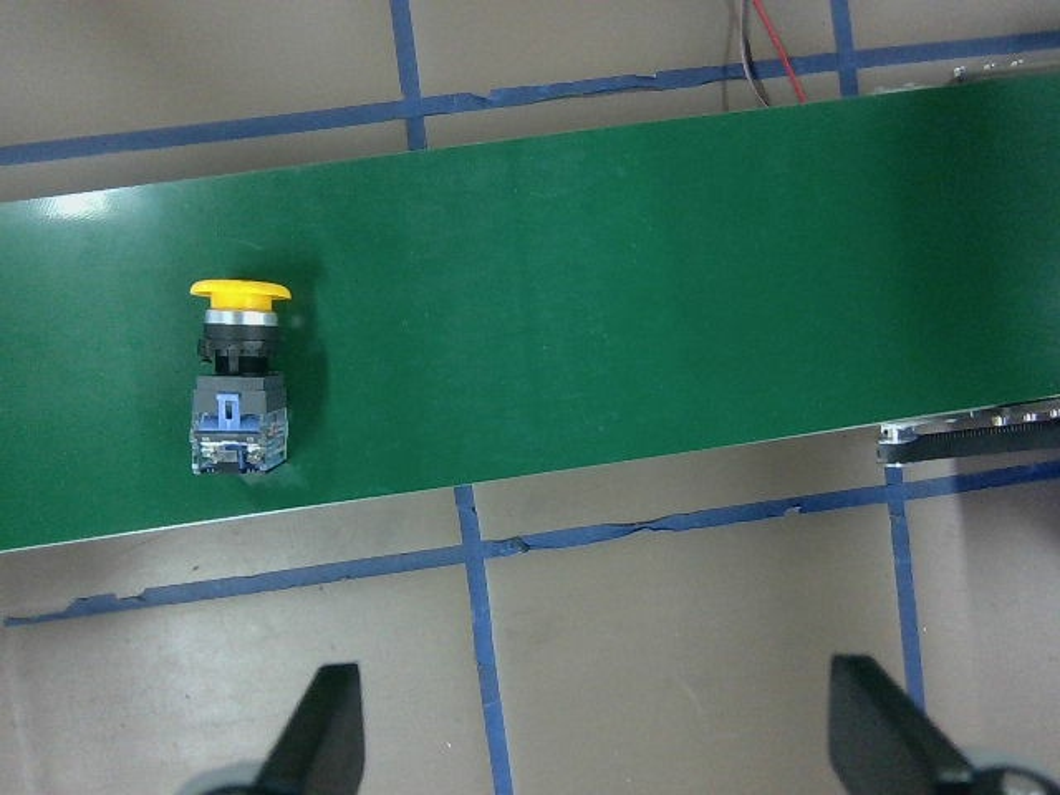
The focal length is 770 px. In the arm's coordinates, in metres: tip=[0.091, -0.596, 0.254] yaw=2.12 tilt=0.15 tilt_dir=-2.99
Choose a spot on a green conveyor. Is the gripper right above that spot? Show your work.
Green conveyor: at (517, 307)
Where the gripper would land: (530, 515)
Gap right in the image ≈ -0.007 m
Gap up in the image ≈ 0.104 m
Image right, in the arm's axes = (cos(yaw), sin(yaw)) = (cos(2.12), sin(2.12)) = (-0.522, 0.853)
Image up, in the arm's axes = (-sin(yaw), cos(yaw)) = (-0.853, -0.522)
Move = gap right * image right + gap up * image up = -0.007 * (-0.522, 0.853) + 0.104 * (-0.853, -0.522) = (-0.085, -0.060) m
Goal = tip + move = (0.091, -0.596) + (-0.085, -0.060) = (0.006, -0.656) m
Length of the move = sqrt((-0.085)^2 + (-0.060)^2) = 0.104 m
Lined up (within 0.02 m)? 0.104 >= 0.02, so no
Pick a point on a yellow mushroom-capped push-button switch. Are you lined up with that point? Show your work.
Yellow mushroom-capped push-button switch: at (229, 293)
Where the gripper would land: (530, 515)
Gap right in the image ≈ -0.128 m
Gap up in the image ≈ 0.109 m
Image right, in the arm's axes = (cos(yaw), sin(yaw)) = (cos(2.12), sin(2.12)) = (-0.522, 0.853)
Image up, in the arm's axes = (-sin(yaw), cos(yaw)) = (-0.853, -0.522)
Move = gap right * image right + gap up * image up = -0.128 * (-0.522, 0.853) + 0.109 * (-0.853, -0.522) = (-0.026, -0.166) m
Goal = tip + move = (0.091, -0.596) + (-0.026, -0.166) = (0.065, -0.762) m
Length of the move = sqrt((-0.026)^2 + (-0.166)^2) = 0.168 m
Lined up (within 0.02 m)? 0.168 >= 0.02, so no
